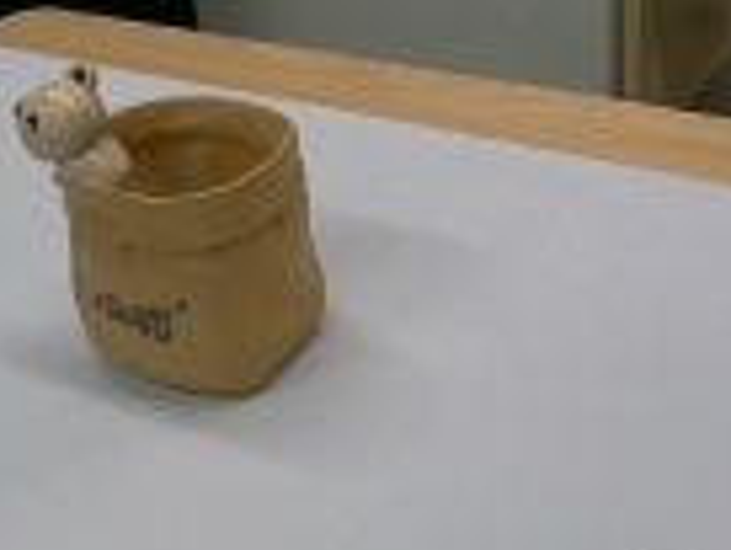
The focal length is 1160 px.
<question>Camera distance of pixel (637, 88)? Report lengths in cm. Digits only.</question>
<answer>166.1</answer>
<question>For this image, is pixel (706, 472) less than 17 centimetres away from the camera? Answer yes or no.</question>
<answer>No</answer>
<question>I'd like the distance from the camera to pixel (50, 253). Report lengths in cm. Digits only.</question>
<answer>47.9</answer>
